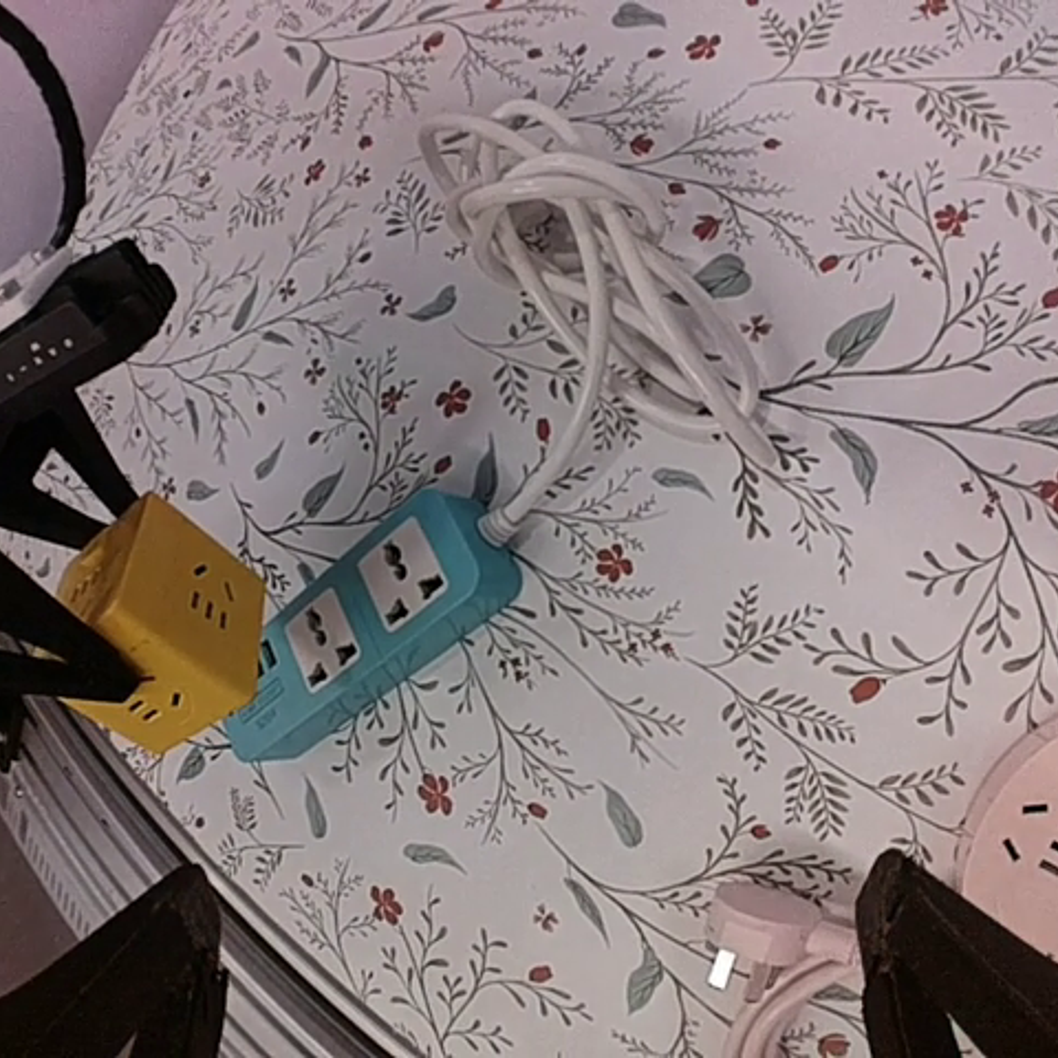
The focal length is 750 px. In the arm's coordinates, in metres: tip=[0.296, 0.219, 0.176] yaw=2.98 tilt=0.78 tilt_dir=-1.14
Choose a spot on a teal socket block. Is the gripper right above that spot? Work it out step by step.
Teal socket block: at (422, 583)
Going straight down, the gripper lands at: (776, 758)
Error right in the image ≈ -0.122 m
Error up in the image ≈ 0.066 m
Image right, in the arm's axes = (cos(yaw), sin(yaw)) = (cos(2.98), sin(2.98)) = (-0.987, 0.161)
Image up, in the arm's axes = (-sin(yaw), cos(yaw)) = (-0.161, -0.987)
Move = error right × image right + error up × image up = -0.122 × (-0.987, 0.161) + 0.066 × (-0.161, -0.987) = (0.110, -0.085) m
New position = tip + move = (0.296, 0.219) + (0.110, -0.085) = (0.406, 0.134) m
Length of the move = √(0.110² + (-0.085)²) = 0.139 m
Lined up (within 0.02 m)? 0.139 ≥ 0.02, so no
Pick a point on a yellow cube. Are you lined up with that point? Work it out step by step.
Yellow cube: at (157, 585)
Going straight down, the gripper lands at: (776, 758)
Error right in the image ≈ -0.159 m
Error up in the image ≈ 0.058 m
Image right, in the arm's axes = (cos(yaw), sin(yaw)) = (cos(2.98), sin(2.98)) = (-0.987, 0.161)
Image up, in the arm's axes = (-sin(yaw), cos(yaw)) = (-0.161, -0.987)
Move = error right × image right + error up × image up = -0.159 × (-0.987, 0.161) + 0.058 × (-0.161, -0.987) = (0.148, -0.083) m
New position = tip + move = (0.296, 0.219) + (0.148, -0.083) = (0.444, 0.136) m
Length of the move = √(0.148² + (-0.083)²) = 0.170 m
Lined up (within 0.02 m)? 0.170 ≥ 0.02, so no
